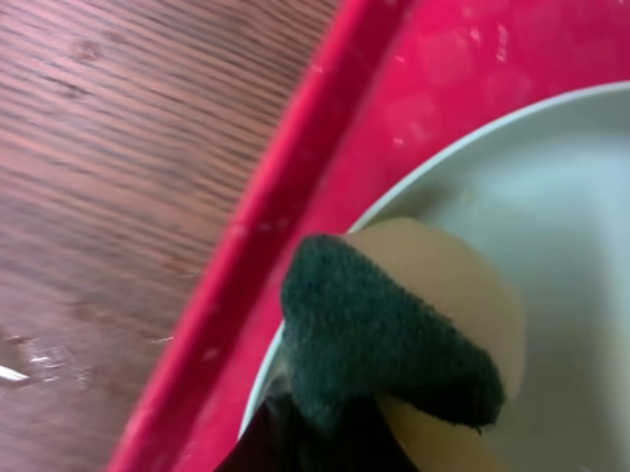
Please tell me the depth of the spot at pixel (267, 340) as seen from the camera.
Around 4.2 inches.
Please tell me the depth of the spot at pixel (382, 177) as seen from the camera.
Around 4.1 inches.
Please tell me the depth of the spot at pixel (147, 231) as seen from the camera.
Around 4.1 inches.
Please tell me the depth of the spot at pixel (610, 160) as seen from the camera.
Around 4.1 inches.
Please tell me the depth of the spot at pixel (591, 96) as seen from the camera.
Around 3.9 inches.
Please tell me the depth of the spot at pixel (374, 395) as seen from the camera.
Around 3.1 inches.
